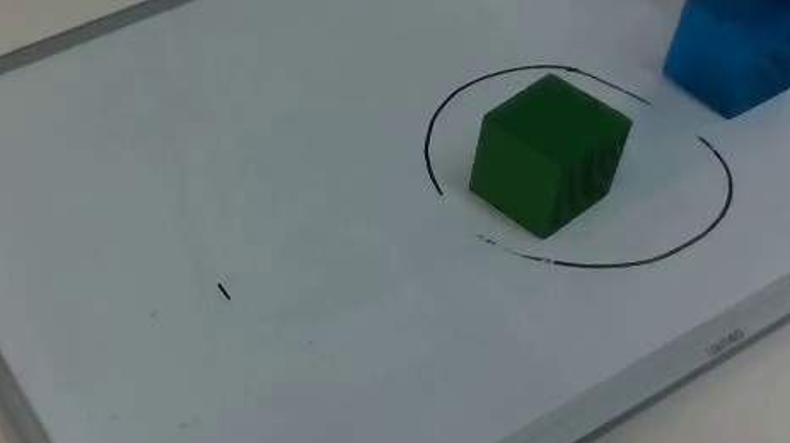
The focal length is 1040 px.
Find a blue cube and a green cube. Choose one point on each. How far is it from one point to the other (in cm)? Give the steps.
Blue cube: pixel (734, 43), depth ~ 54.4 cm
Green cube: pixel (550, 154), depth ~ 48.2 cm
Offset across the image ~ 13.0 cm
Depth offset = 54.4 - 48.2 = 6.2 cm
Total distance = sqrt(offset across the image**2 + depth offset**2) = sqrt(13.0**2 + 6.2**2) = 14.4 cm
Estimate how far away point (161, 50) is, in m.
0.633
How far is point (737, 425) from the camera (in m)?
0.447
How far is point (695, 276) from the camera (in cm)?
49.6
